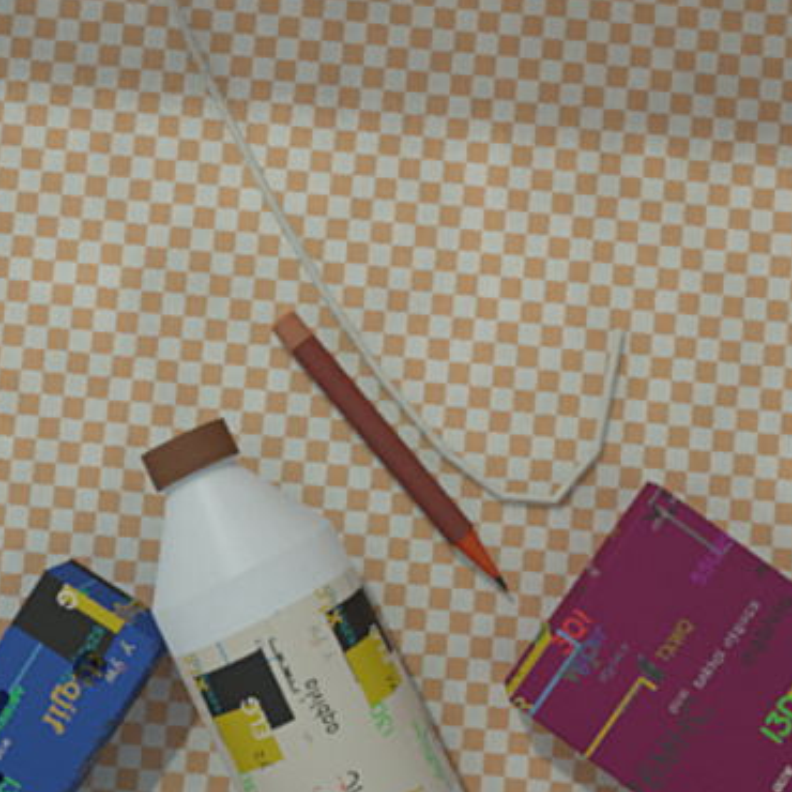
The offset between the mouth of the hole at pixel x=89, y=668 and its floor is 1 cm.
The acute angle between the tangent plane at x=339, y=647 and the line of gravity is 49°.
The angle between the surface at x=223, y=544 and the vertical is 57°.
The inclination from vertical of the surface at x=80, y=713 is 90°.
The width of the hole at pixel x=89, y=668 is 1 cm.
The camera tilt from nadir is 3°.
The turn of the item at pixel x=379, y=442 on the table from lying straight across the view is 50°.
